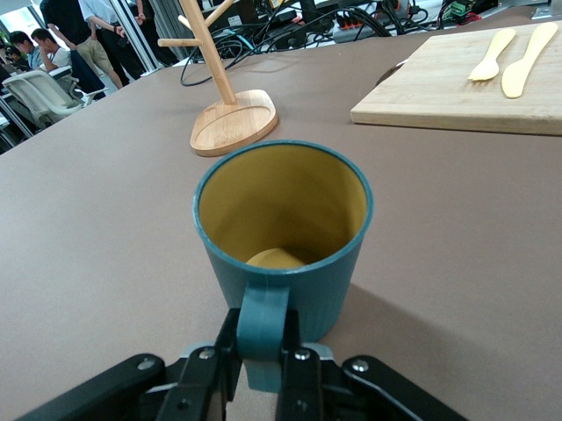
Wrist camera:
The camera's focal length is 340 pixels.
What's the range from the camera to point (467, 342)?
It's roughly 17.9 cm from the lens.

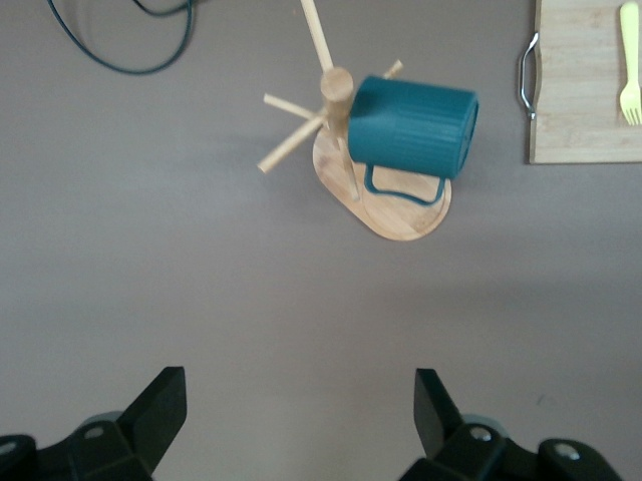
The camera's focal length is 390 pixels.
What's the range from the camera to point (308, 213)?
It's roughly 58.3 cm from the lens.

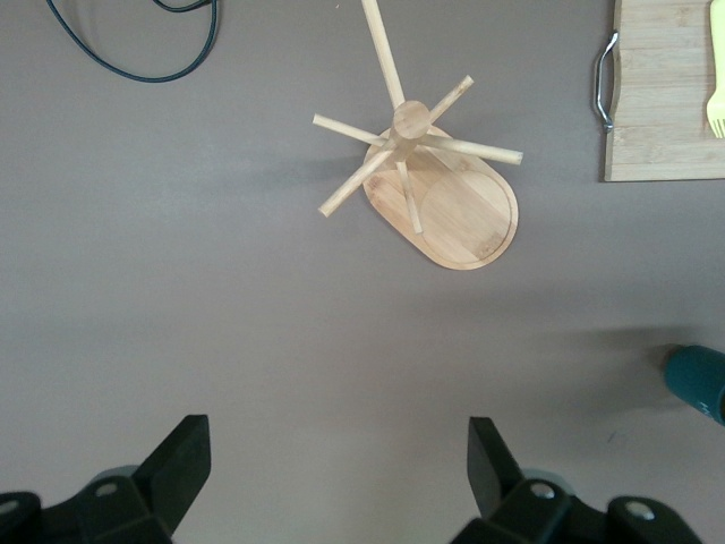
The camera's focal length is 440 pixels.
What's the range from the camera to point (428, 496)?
It's roughly 64.3 cm from the lens.

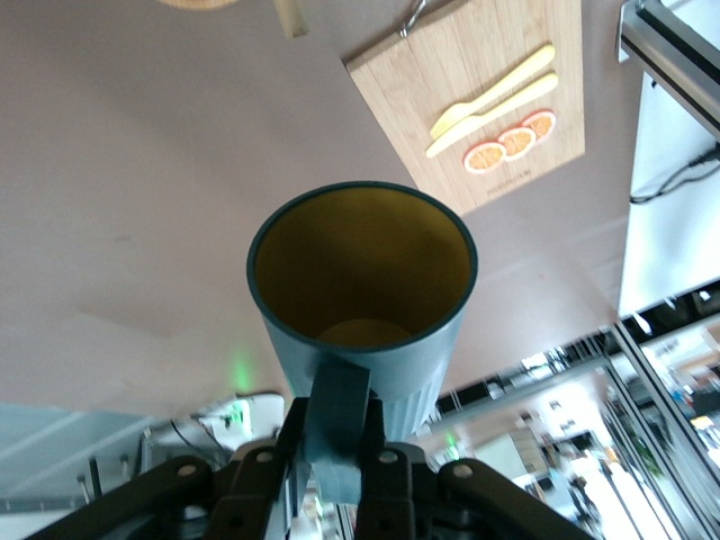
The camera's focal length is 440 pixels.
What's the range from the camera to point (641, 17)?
It's roughly 47.5 cm from the lens.

